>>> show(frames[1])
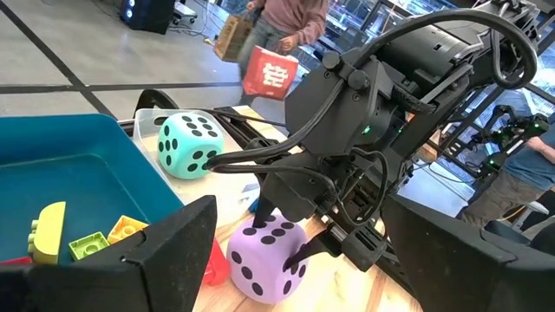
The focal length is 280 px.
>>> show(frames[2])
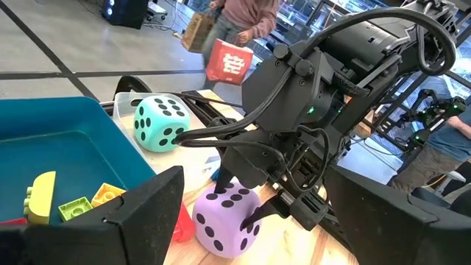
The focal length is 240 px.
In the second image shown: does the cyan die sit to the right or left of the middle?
Left.
